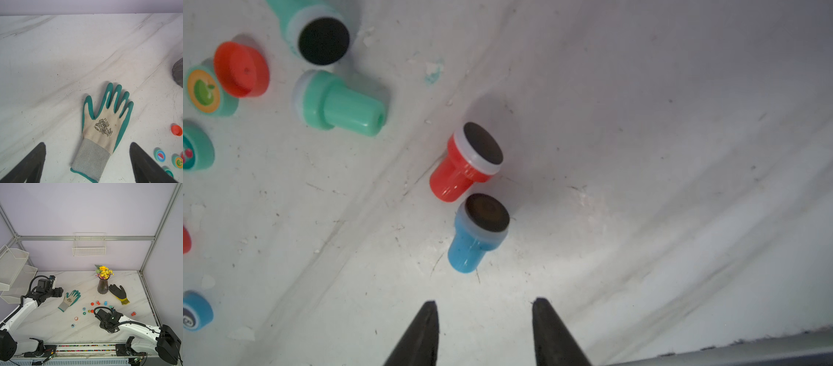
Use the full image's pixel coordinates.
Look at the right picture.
(1) How much left-right adjustment before the fingers are lined up with the apple cap seen at (207,90)? Report lengths in centimetres.
Solution: left: 15.7 centimetres
(2) With respect to the gripper, is the red cap seen at (241,69) located on the left or on the right?
Solution: left
(3) How much approach distance remains between the fingertips and the red cap seen at (241,69)? Report lengths in centimetres.
Solution: 8.4 centimetres
(4) by how far is the red stamp seen at (468,163) above or below the gripper axis in the wrist cam image
Report lengths in centimetres.
Solution: up: 4.5 centimetres
